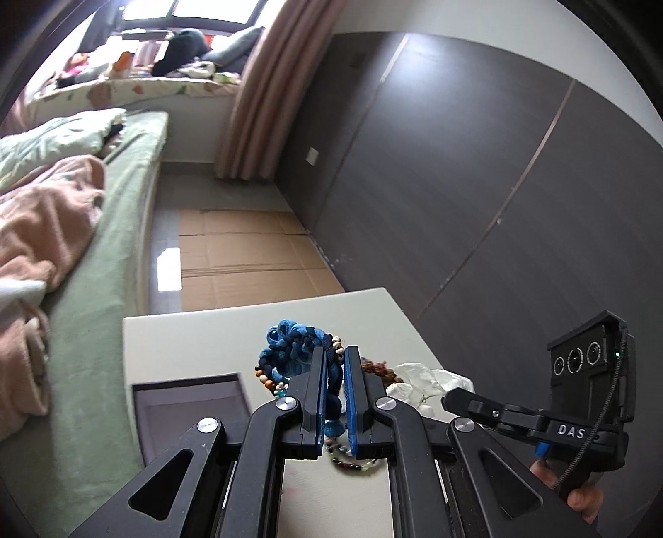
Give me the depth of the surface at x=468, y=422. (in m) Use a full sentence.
The distance from the camera to the surface at x=468, y=422 is 0.065m.

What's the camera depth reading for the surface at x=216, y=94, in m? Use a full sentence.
The surface at x=216, y=94 lies at roughly 1.063m from the camera.

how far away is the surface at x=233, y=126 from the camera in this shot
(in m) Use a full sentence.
In camera coordinates, the surface at x=233, y=126 has a depth of 1.166m.

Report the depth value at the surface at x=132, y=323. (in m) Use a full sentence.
The surface at x=132, y=323 is at a depth of 0.238m.

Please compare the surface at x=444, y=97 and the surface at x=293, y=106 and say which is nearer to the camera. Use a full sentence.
Between the surface at x=444, y=97 and the surface at x=293, y=106, the one more in the foreground is the surface at x=444, y=97.

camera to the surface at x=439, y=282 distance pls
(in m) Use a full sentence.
From the viewpoint of this photo, the surface at x=439, y=282 is 0.765m away.

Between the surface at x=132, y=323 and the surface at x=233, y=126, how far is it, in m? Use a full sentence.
In the real scene, the surface at x=233, y=126 and the surface at x=132, y=323 are separated by 1.376m, point to point.

